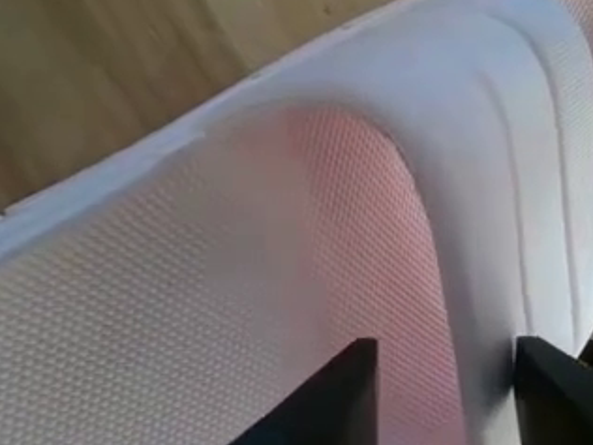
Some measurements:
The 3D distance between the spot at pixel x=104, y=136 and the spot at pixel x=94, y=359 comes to 43 mm.
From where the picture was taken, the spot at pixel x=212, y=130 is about 127 mm away.
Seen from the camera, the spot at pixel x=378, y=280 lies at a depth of 141 mm.
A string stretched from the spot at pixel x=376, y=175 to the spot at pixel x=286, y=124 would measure 22 mm.
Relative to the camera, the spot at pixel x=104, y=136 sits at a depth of 125 mm.
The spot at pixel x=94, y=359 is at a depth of 123 mm.
